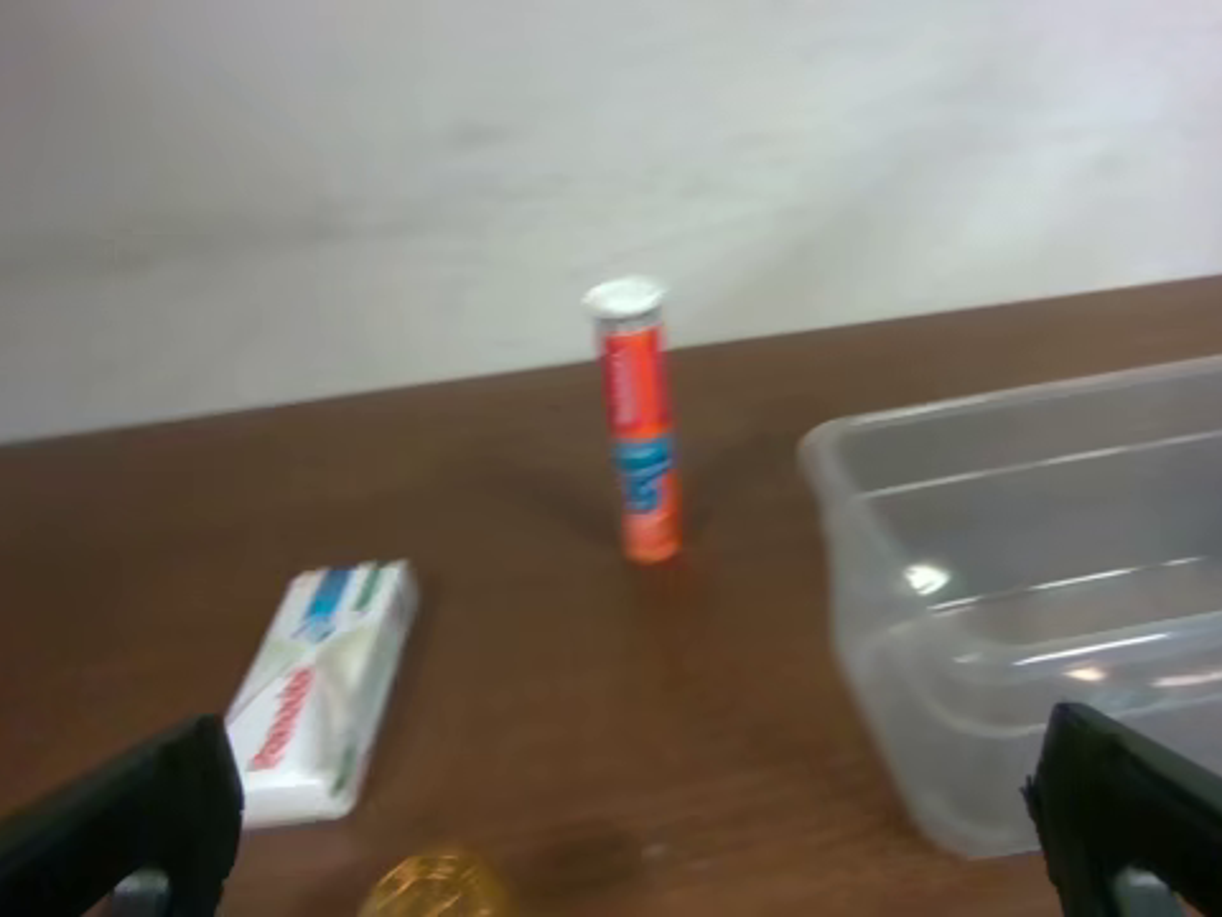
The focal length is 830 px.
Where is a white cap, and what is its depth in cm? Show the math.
Position in the image: (627, 296)
Opposite edges: (586, 296), (663, 296)
Size in the image = 663 - 586 = 77 px
Actual size: about 3.2 cm
Distance from the camera = focal length * actual size / size in the image = 830 * 3.2 / 77 = 34.5 cm
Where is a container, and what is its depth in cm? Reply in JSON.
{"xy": [1108, 548], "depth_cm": 35.5}
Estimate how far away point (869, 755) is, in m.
0.300
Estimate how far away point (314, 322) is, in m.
0.592
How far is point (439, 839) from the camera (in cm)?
28.7
